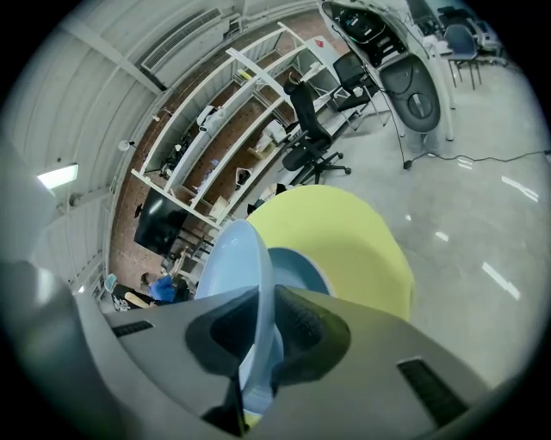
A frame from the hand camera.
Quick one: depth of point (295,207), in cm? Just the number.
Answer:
31.7
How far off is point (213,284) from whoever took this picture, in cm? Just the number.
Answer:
21.0
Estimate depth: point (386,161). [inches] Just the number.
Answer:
35.4
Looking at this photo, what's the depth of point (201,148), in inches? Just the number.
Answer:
64.8
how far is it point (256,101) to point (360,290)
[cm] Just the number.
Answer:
261.5
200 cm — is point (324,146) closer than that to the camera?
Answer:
Yes
